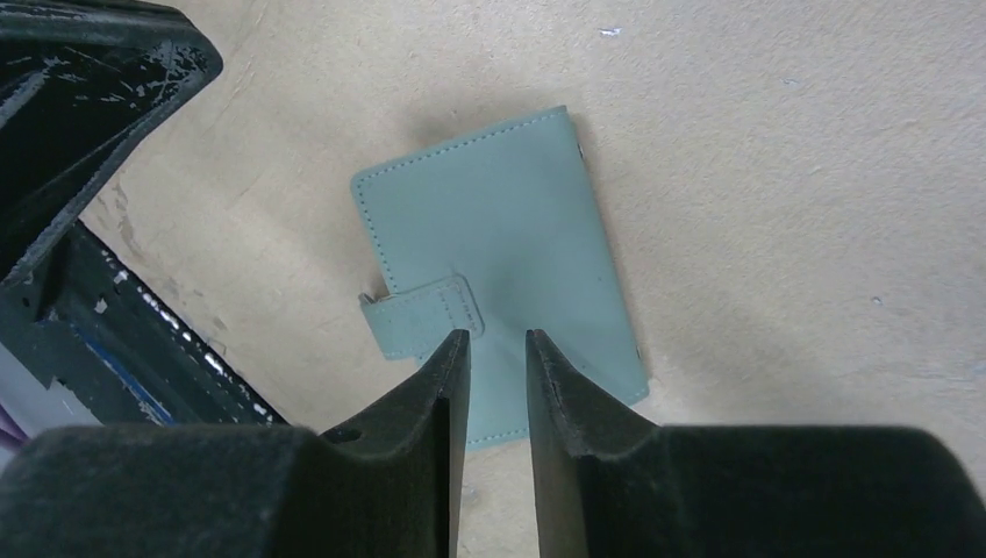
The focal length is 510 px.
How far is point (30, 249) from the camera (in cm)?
11.4
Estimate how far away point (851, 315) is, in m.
0.16
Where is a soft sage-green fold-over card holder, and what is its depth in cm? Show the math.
Pixel: (477, 208)
Edges: (446, 142), (527, 423)
Span in pixels = sqrt((527 - 446)^2 + (423 - 142)^2) = 292 px
True span ≈ 10.3 cm
Depth = focal length * true span / span in pixels = 510 * 10.3 / 292 = 18.0 cm
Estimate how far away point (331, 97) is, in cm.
20.2
